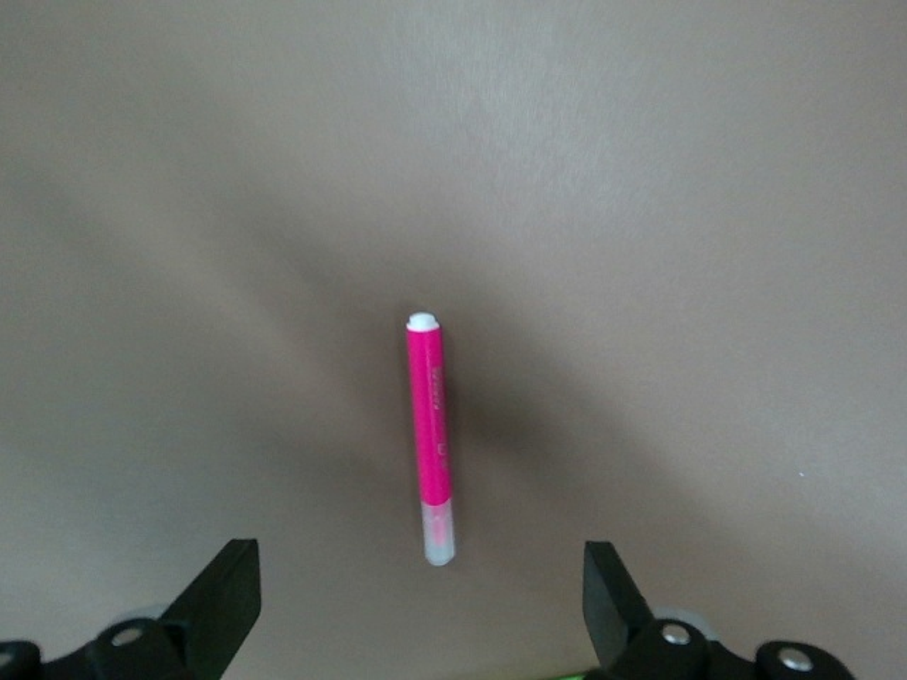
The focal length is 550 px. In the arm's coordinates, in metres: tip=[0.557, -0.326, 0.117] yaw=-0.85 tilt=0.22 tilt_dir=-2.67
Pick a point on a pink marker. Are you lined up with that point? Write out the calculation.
Pink marker: pixel (423, 329)
Spot straight below the gripper: (447, 411)
Error right in the image ≈ -0.010 m
Error up in the image ≈ 0.042 m
Image right, in the arm's axes = (cos(yaw), sin(yaw)) = (cos(-0.85), sin(-0.85)) = (0.660, -0.751)
Image up, in the arm's axes = (-sin(yaw), cos(yaw)) = (0.751, 0.660)
Move = error right · image right + error up · image up = -0.010 · (0.660, -0.751) + 0.042 · (0.751, 0.660) = (0.025, 0.035) m
New position = tip + move = (0.557, -0.326) + (0.025, 0.035) = (0.582, -0.291) m
Distance to move = √(0.025² + 0.035²) = 0.043 m
Lined up (within 0.02 m)? 0.043 ≥ 0.02, so no
